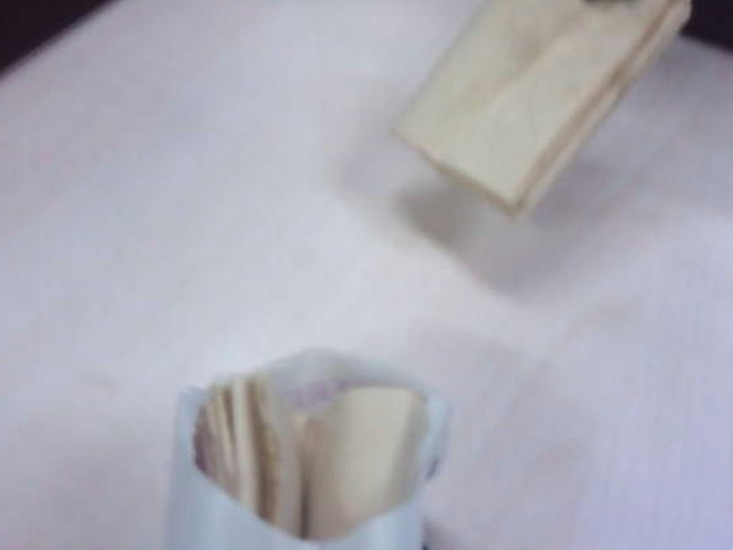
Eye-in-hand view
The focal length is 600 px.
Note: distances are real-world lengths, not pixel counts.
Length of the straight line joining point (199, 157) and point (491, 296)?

That's roughly 3.9 inches.

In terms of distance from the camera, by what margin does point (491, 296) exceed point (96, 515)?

Around 1.5 inches deeper.

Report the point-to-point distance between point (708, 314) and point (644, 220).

1.4 inches

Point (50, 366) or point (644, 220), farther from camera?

Point (644, 220) lies farther out.

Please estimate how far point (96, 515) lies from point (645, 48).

About 6.5 inches.

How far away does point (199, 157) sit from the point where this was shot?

It's about 7.5 inches away.

